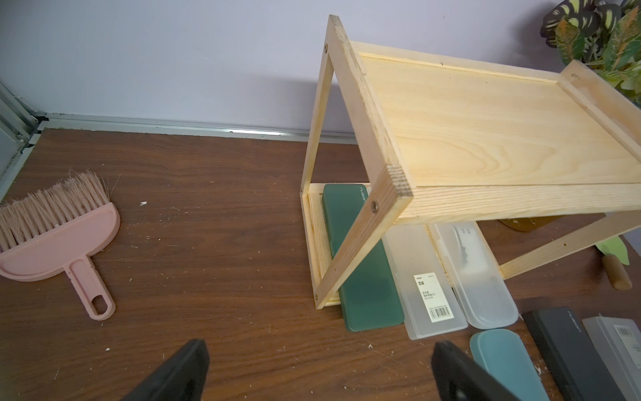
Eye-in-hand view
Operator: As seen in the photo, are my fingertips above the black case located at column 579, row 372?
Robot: yes
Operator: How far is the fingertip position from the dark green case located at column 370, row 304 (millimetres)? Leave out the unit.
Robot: 191
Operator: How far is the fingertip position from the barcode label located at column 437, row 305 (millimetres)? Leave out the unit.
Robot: 246
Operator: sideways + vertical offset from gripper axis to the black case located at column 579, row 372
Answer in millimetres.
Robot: 353 to the right and 229 down
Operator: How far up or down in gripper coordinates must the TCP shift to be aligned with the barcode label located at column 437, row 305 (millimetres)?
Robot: 137 down
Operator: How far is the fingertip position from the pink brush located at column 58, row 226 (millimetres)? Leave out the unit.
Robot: 378
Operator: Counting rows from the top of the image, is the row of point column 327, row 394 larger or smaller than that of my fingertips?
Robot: larger
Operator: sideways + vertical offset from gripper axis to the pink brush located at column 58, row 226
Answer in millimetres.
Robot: 328 to the left and 52 down
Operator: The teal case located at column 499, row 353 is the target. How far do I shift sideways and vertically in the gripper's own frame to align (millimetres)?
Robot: 242 to the right and 206 down
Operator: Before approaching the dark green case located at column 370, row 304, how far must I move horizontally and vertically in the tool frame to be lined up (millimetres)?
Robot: 60 to the right and 125 down
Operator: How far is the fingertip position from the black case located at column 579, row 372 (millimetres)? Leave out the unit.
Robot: 437
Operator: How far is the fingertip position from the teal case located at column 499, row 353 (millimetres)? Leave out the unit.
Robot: 342
